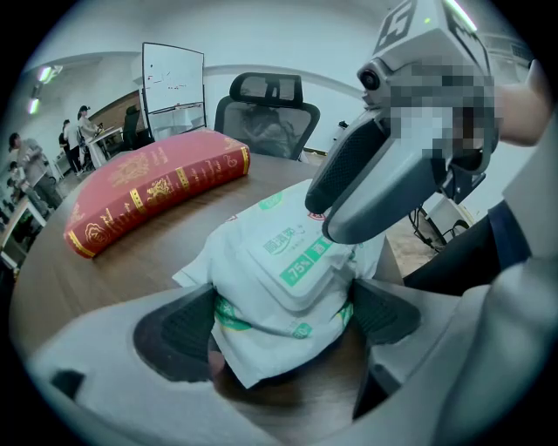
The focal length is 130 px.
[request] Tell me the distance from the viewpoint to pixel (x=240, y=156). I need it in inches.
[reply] 7.3 in from the camera.
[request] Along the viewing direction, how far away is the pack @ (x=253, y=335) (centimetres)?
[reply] Close to 6.3 cm.
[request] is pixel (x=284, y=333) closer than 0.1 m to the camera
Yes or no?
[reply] Yes
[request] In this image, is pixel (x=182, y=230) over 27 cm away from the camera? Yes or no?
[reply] No
